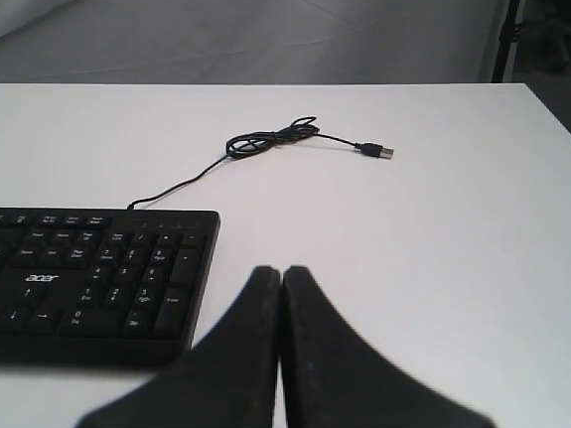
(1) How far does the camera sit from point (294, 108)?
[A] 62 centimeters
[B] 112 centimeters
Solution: [A] 62 centimeters
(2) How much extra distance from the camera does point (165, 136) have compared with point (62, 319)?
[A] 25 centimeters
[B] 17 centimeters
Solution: [A] 25 centimeters
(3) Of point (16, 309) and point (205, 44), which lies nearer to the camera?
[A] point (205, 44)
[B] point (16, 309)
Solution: [B] point (16, 309)
